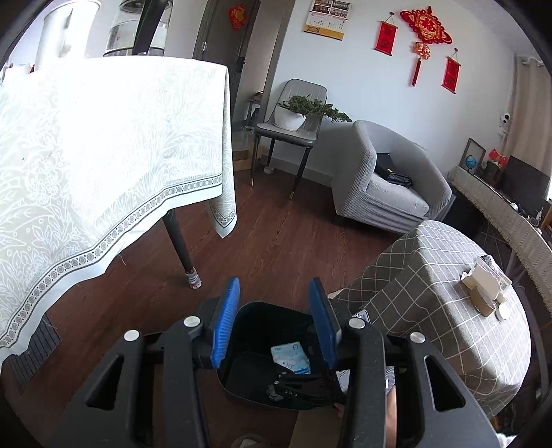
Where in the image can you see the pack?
(292, 357)

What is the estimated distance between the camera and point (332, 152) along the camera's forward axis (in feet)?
5.282

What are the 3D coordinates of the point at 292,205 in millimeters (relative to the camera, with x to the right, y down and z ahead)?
(116, -149, 1387)

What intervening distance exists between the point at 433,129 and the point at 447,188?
0.662 m

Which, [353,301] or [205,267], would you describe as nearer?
[353,301]

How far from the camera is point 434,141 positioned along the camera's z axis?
1.275 meters

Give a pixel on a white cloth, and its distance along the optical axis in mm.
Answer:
(104, 155), 183 mm

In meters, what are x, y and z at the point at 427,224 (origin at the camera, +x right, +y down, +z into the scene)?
(0.370, -0.008, 0.414)

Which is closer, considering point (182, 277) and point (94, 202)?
point (94, 202)

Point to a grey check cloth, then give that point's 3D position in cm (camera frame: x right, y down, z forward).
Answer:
(431, 293), at (23.2, 9.6, 23.9)

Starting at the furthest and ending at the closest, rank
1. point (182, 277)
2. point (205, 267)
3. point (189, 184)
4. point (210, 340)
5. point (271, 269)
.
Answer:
1. point (271, 269)
2. point (205, 267)
3. point (182, 277)
4. point (189, 184)
5. point (210, 340)

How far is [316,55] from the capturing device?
1224 millimetres

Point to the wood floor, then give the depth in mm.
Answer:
(276, 241), 1065 mm

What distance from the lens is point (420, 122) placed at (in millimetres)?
1250

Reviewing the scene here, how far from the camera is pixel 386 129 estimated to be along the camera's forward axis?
1336 millimetres

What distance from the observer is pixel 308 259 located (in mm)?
1010

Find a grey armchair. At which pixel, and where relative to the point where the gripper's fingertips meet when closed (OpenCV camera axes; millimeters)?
[383, 179], offset (674, -335, 1035)

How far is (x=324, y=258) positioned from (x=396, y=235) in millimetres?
748

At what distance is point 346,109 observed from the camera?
1.404 meters

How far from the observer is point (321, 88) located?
1.345 meters

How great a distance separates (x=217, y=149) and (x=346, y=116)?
1271mm

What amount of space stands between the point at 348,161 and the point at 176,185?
3.454 feet
